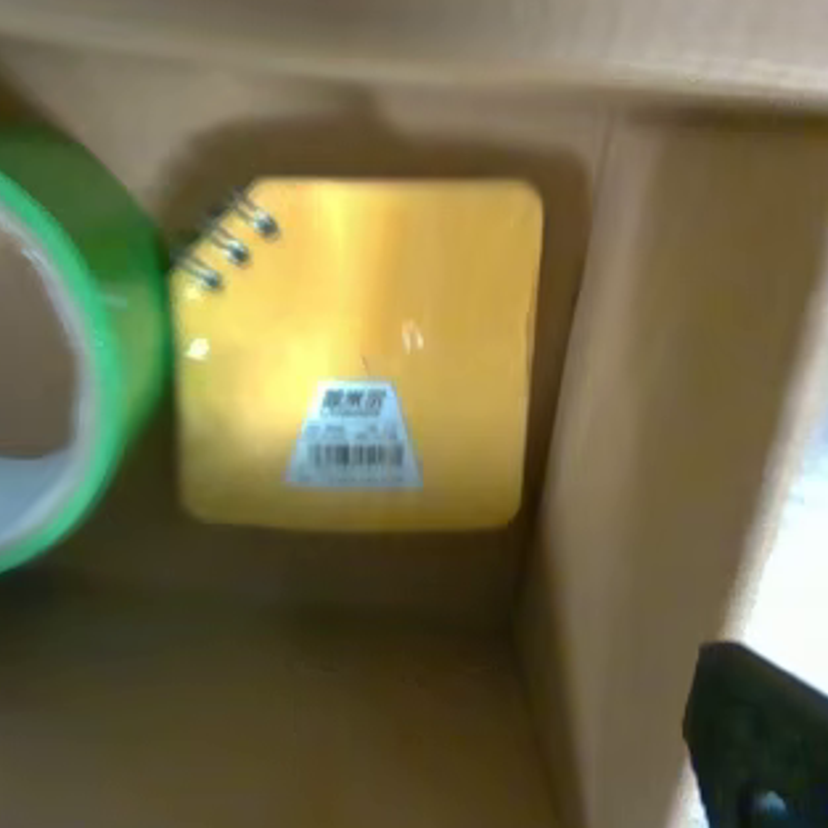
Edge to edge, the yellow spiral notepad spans eight centimetres.
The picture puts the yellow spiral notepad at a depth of eighteen centimetres.
